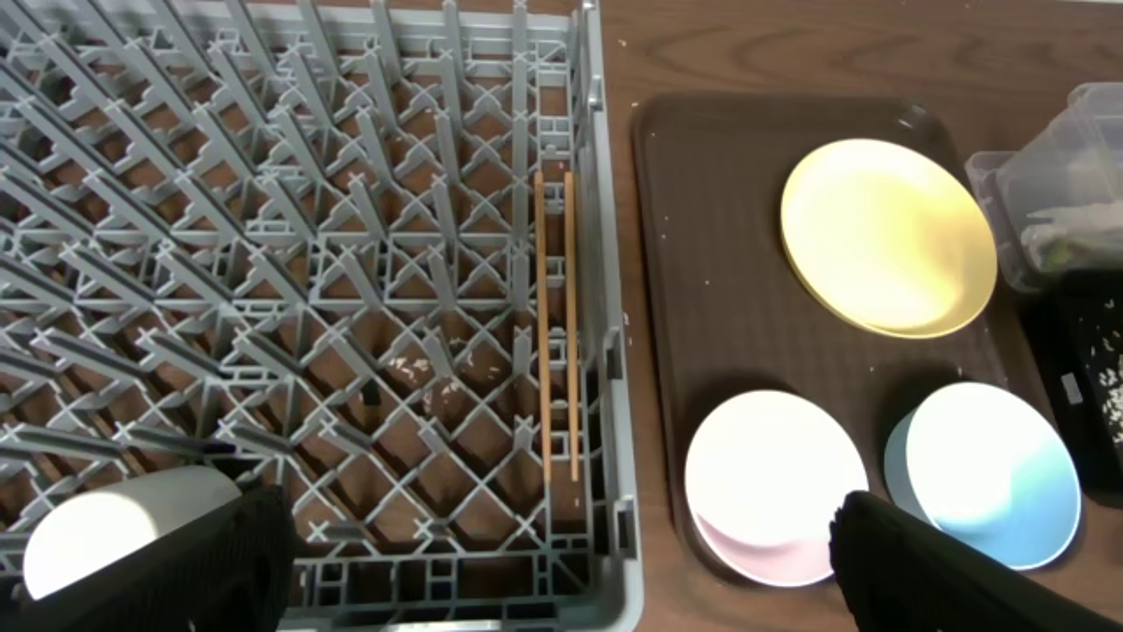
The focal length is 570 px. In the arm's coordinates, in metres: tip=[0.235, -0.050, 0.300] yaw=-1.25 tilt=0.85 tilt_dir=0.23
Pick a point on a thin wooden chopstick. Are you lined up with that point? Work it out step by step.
Thin wooden chopstick: at (571, 195)
Where the gripper would land if it went straight down: (516, 541)
Gap right in the picture ≈ 0.034 m
Gap up in the picture ≈ 0.256 m
Picture right, in the arm's axes = (cos(yaw), sin(yaw)) = (cos(-1.25), sin(-1.25)) = (0.315, -0.949)
Picture up, in the arm's axes = (-sin(yaw), cos(yaw)) = (0.949, 0.315)
Move = gap right × picture right + gap up × picture up = 0.034 × (0.315, -0.949) + 0.256 × (0.949, 0.315) = (0.254, 0.048) m
Goal = tip + move = (0.235, -0.050) + (0.254, 0.048) = (0.489, -0.002) m
Length of the move = √(0.254² + 0.048²) = 0.258 m
Lined up (within 0.02 m)? 0.258 ≥ 0.02, so no
